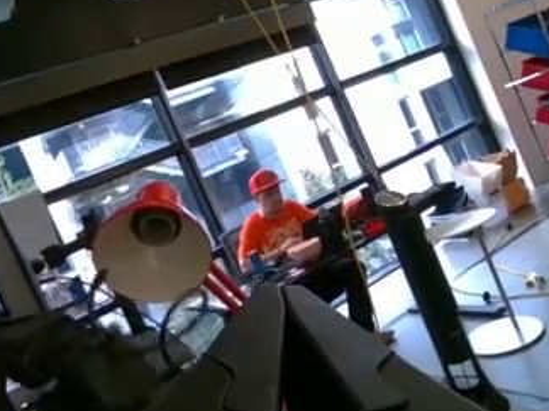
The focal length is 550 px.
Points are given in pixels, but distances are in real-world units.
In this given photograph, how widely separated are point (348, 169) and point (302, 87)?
72.3 centimetres

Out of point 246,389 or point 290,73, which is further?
point 290,73

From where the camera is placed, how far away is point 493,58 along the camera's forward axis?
4.500m

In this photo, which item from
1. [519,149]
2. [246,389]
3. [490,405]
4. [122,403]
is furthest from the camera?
[519,149]

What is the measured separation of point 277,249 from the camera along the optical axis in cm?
312.9

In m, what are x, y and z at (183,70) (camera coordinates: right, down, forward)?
(-0.640, -0.943, 3.810)

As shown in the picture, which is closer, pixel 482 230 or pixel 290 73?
pixel 482 230

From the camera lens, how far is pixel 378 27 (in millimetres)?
4536

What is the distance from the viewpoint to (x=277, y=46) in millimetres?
4121

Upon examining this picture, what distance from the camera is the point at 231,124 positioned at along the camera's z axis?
154.77 inches

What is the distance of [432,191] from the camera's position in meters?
3.247

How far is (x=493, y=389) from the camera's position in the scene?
2351mm

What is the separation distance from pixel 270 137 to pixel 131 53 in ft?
3.755

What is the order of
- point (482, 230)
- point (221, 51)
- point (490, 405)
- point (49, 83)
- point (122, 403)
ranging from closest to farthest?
1. point (122, 403)
2. point (490, 405)
3. point (482, 230)
4. point (49, 83)
5. point (221, 51)

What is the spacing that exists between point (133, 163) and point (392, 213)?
1.983 metres

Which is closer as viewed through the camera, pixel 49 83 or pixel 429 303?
pixel 429 303

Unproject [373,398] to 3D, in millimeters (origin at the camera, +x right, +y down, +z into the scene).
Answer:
(11, 22, 63)

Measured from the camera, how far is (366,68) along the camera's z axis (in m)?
4.462

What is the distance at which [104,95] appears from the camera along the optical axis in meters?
3.573

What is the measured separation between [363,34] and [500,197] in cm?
167.9

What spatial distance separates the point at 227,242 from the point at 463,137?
7.644 ft

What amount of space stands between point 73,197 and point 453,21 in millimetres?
3414

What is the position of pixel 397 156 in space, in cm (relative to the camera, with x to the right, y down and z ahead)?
(97.8, -39.4, 453.2)
